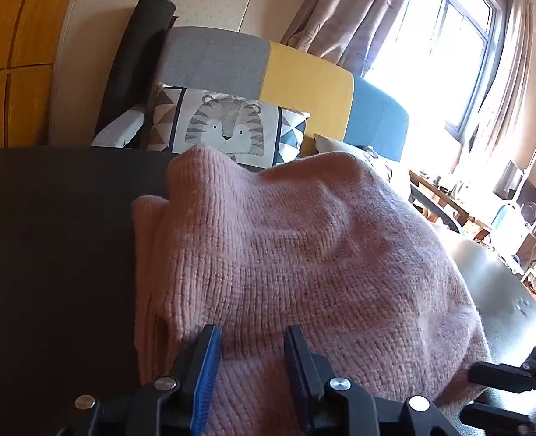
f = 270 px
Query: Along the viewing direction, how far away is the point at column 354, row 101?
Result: 98.6 centimeters
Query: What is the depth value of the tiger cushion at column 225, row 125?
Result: 76.6 centimeters
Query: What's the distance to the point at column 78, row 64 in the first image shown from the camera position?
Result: 80.0 centimeters
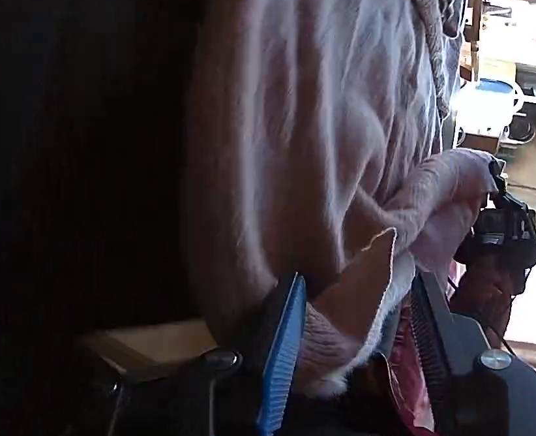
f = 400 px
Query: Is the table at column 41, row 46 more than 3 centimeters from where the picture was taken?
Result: Yes
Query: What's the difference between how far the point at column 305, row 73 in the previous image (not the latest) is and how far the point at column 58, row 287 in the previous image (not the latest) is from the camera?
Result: 76.9 centimeters
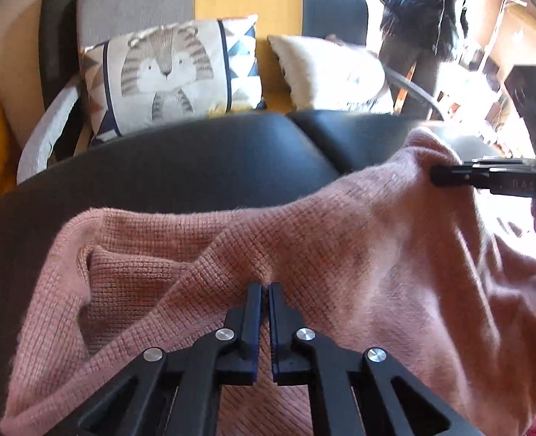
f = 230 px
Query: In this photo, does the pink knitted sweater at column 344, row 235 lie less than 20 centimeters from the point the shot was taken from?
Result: Yes
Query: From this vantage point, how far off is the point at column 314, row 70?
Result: 59.2 centimeters
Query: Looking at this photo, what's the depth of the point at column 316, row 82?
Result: 60.1 centimeters
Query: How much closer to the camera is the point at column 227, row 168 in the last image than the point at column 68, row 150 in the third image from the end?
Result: 13.7 centimeters
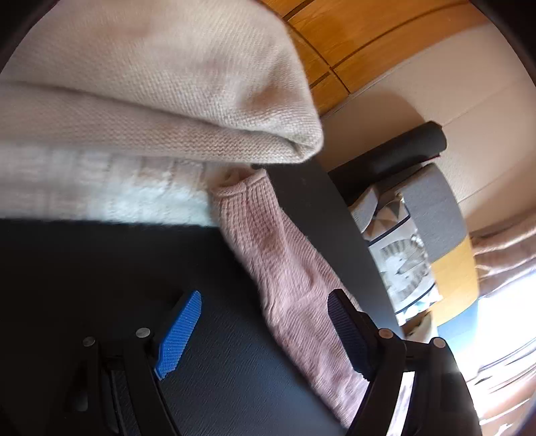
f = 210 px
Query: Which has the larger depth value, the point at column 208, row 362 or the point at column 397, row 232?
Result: The point at column 397, row 232
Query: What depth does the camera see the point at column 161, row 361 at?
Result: 5.7 centimeters
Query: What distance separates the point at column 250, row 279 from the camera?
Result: 16.5 centimeters
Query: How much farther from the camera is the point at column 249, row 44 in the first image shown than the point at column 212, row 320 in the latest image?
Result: 69.4 centimeters
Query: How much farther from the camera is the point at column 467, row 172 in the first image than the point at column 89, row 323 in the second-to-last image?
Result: 137.0 centimeters
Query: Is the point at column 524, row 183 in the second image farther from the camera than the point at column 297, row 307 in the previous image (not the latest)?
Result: Yes
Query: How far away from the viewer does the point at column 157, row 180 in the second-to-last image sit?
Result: 17.4 centimeters
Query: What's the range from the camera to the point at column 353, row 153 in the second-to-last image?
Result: 23.8 centimeters
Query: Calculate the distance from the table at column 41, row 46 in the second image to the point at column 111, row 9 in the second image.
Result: 2.0 centimeters
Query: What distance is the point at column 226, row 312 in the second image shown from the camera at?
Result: 11.5 centimeters
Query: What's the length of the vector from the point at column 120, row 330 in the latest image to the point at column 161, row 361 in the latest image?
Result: 5.1 centimeters
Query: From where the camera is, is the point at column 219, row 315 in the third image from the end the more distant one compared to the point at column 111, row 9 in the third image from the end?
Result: Yes
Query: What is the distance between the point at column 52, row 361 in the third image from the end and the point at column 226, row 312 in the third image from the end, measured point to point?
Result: 5.3 centimeters
